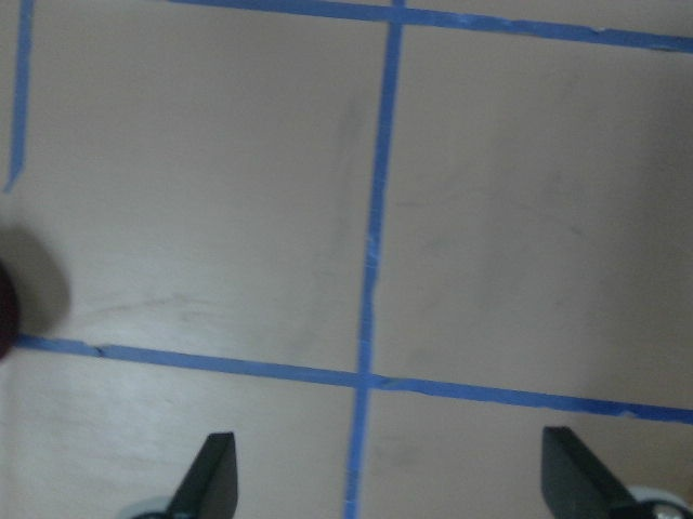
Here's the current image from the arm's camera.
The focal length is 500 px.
Estimate how far from the lens the point at (112, 289) is. Answer in a sentence.

It's about 0.342 meters away.

dist the point at (112, 289) to the point at (629, 151)? Tell me briefly.

Around 0.357 meters.

Checking: how far is the point at (225, 247) from my camera right now? Tell me briefly.

Around 0.338 meters.

Work out how far the point at (447, 81) is from the camera's viewpoint. Tell me briefly.

Around 0.326 meters.

Camera distance of the point at (629, 151)? Tell me briefly.

Somewhere near 0.325 meters.

What's the distance to the point at (421, 56) from the camera position? Answer in a sentence.

The point at (421, 56) sits about 0.325 meters away.

